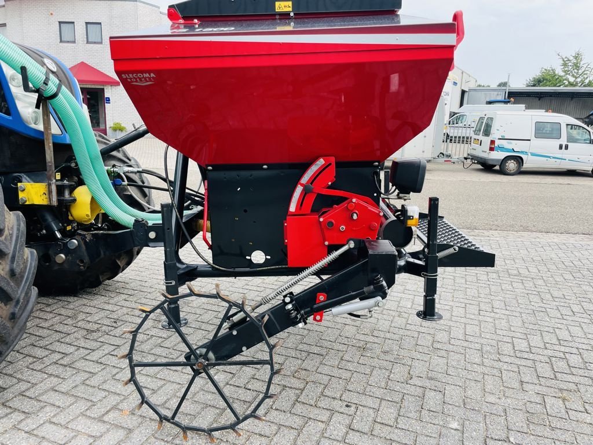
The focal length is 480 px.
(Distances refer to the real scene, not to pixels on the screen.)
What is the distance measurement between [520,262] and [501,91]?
71.7 feet

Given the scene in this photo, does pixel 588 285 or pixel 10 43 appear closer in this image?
pixel 10 43

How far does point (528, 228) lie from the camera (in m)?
6.54

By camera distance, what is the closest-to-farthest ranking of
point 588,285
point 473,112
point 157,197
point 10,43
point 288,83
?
point 288,83, point 10,43, point 588,285, point 157,197, point 473,112

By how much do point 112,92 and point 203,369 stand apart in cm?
2088

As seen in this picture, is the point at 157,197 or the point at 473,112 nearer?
the point at 157,197

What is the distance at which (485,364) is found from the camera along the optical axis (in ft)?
9.41

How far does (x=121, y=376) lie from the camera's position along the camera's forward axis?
266 cm

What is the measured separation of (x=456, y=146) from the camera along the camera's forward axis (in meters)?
15.0

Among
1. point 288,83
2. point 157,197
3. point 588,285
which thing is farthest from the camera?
point 157,197

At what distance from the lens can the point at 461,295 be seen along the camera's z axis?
3979 millimetres

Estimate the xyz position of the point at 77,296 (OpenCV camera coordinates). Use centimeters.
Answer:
(-172, 58, 376)

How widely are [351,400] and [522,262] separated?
10.4ft

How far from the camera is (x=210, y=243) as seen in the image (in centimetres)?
254

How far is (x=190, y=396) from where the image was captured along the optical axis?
249cm

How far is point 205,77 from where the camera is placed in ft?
6.33

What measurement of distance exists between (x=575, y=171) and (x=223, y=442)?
14.6 metres

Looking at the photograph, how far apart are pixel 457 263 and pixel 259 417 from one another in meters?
1.27

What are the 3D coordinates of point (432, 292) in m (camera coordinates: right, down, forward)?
(0.70, 0.36, 2.45)

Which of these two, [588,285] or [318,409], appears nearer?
[318,409]

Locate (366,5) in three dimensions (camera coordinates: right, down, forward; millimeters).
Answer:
(315, -971, 2141)

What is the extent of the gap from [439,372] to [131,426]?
1.69 m

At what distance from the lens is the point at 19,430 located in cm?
220
